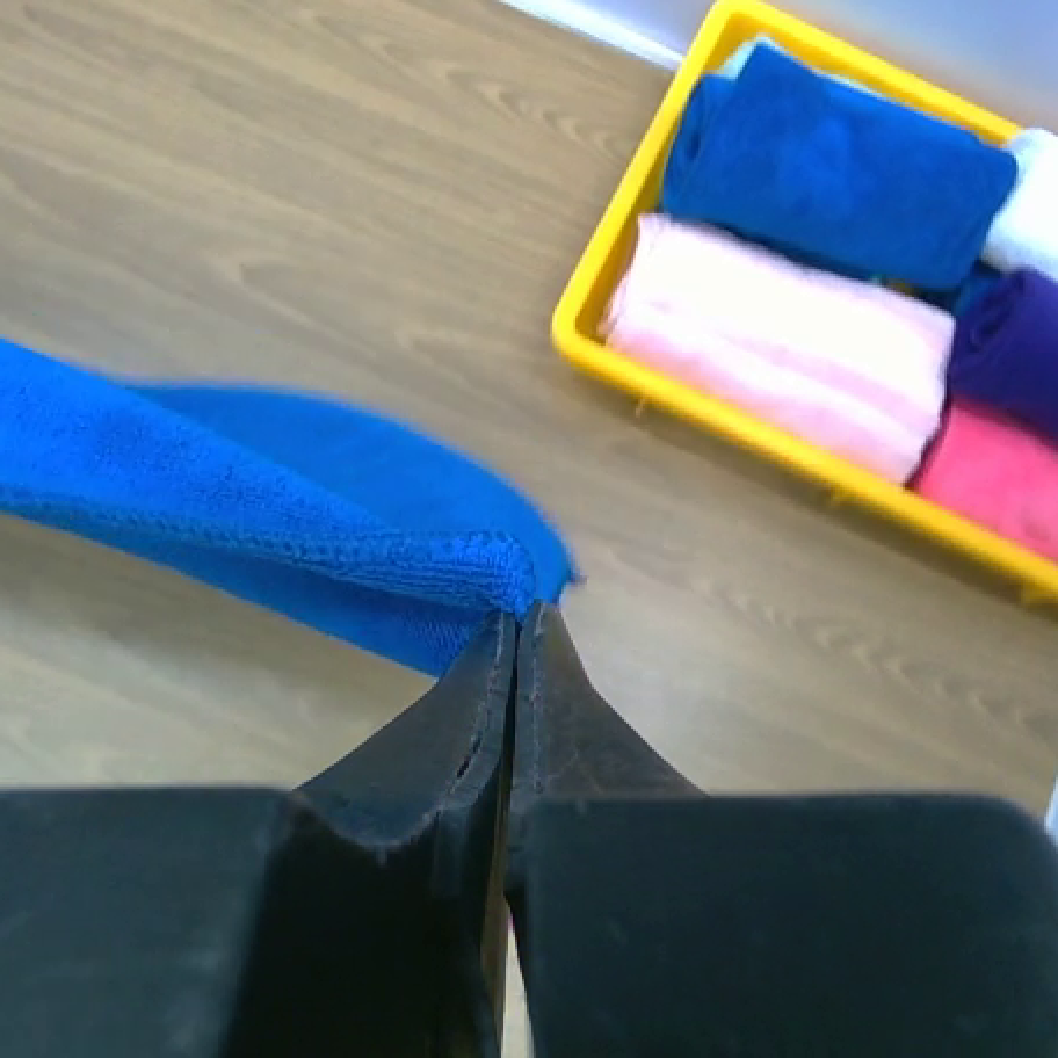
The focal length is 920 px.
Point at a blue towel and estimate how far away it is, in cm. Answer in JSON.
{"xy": [822, 170], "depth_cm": 44.8}
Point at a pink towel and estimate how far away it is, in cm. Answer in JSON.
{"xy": [987, 467], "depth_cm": 47.6}
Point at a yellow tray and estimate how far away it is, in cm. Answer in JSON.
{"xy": [734, 19], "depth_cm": 53.2}
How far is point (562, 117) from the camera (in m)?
0.574
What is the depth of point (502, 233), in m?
0.552
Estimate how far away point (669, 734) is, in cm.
50.1
